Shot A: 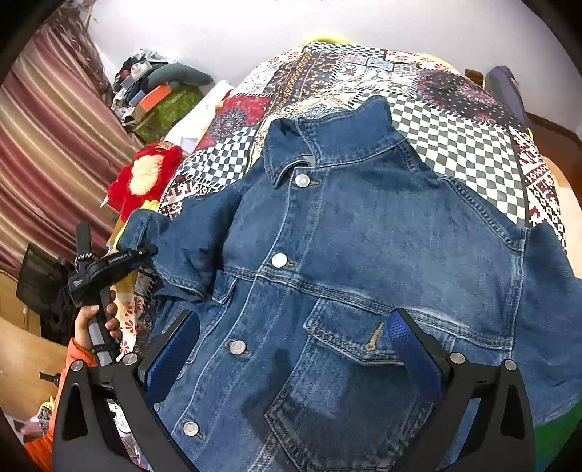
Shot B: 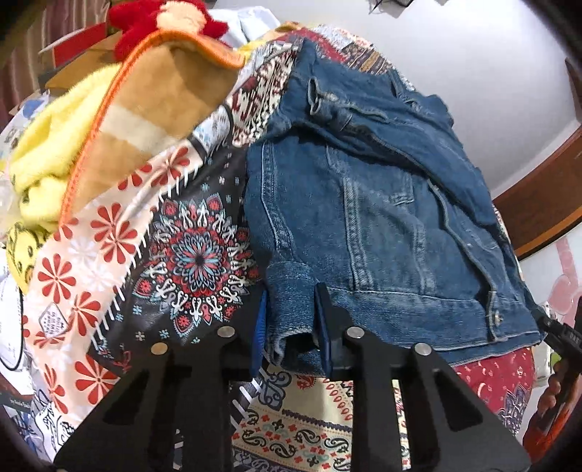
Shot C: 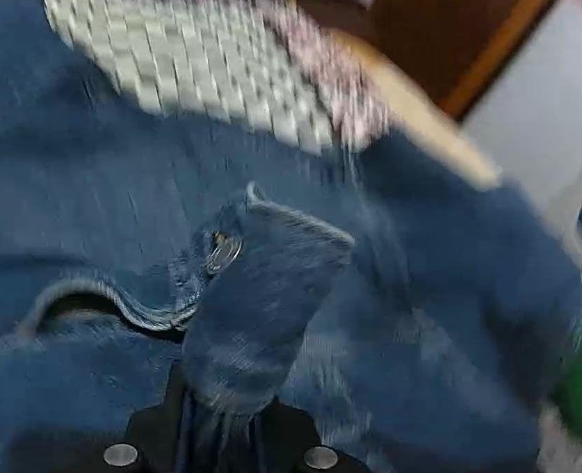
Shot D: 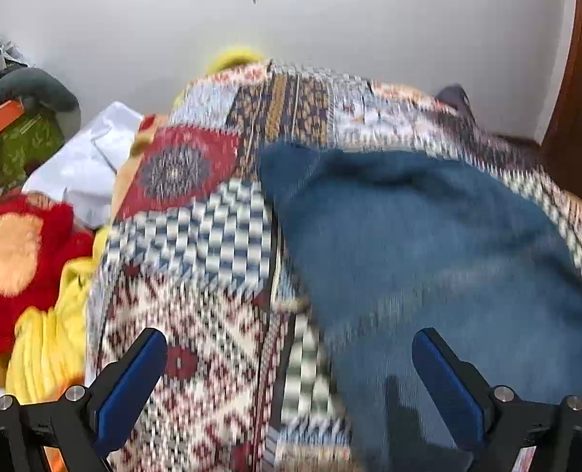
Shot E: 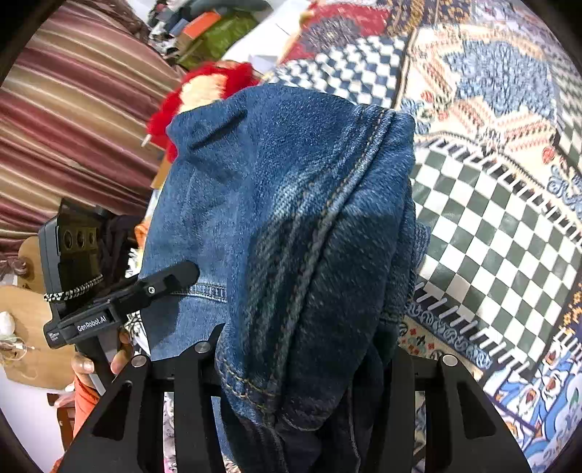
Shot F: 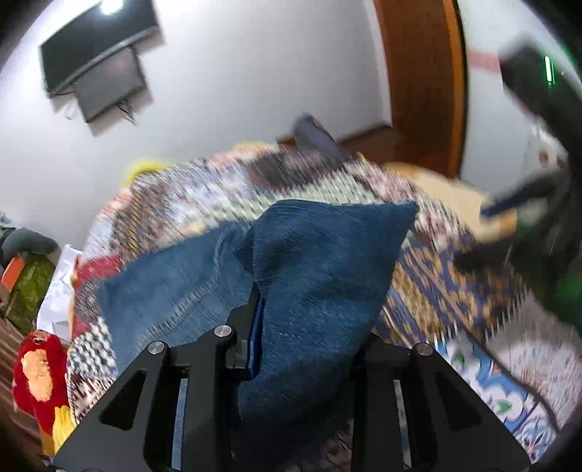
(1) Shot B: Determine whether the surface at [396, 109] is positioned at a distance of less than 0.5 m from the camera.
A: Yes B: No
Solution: A
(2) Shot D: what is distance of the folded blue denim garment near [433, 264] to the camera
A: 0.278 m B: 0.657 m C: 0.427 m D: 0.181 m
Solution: D
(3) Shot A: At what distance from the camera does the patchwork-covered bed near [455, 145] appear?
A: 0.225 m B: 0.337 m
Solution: A
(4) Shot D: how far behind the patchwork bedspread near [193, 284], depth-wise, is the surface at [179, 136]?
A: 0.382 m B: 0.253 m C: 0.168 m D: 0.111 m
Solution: C
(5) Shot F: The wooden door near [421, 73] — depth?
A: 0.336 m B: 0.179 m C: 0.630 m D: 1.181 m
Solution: D
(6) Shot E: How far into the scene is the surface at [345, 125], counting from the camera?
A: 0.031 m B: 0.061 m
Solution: B
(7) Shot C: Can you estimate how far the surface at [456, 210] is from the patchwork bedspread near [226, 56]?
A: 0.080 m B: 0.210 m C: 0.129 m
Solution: B
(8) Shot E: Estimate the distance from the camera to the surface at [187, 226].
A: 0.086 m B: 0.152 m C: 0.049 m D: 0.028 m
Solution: B
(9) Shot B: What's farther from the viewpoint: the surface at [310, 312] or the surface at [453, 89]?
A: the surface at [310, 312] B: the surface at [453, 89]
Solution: B
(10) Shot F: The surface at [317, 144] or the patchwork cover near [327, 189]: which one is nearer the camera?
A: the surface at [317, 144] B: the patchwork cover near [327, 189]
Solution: B
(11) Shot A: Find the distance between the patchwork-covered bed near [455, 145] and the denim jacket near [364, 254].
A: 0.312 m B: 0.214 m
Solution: B
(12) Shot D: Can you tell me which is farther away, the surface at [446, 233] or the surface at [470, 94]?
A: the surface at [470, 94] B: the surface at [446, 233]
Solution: A
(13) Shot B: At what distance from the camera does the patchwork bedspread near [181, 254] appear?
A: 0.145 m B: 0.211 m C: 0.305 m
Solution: A
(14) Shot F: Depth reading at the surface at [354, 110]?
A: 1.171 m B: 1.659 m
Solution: B
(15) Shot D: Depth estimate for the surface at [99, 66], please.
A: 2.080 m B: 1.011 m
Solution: B
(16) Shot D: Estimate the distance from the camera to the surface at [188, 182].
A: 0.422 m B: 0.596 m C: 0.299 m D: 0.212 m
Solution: A
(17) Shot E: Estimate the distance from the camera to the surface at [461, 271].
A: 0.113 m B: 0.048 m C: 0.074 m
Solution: A
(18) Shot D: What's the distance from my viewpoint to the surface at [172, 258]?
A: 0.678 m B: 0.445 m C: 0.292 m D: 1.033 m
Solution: C
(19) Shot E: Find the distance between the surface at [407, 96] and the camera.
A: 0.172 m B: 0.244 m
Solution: A
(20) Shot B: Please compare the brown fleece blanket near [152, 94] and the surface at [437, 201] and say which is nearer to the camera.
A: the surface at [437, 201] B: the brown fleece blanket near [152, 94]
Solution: B
